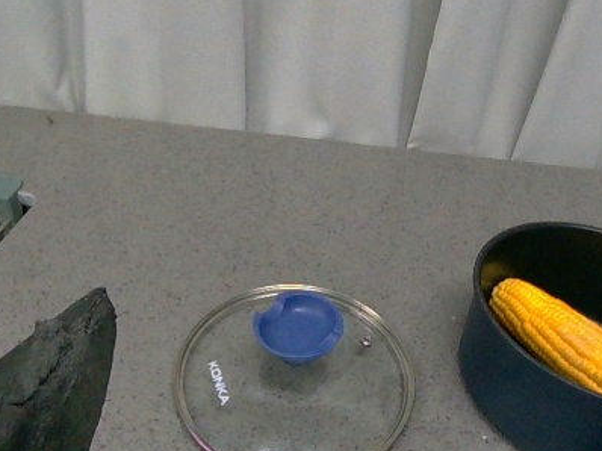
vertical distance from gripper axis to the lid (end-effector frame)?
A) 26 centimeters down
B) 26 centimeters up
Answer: A) 26 centimeters down
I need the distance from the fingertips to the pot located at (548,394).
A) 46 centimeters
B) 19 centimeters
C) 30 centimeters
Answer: C) 30 centimeters
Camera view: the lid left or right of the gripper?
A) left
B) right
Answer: A) left
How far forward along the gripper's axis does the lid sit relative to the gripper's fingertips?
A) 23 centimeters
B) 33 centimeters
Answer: A) 23 centimeters
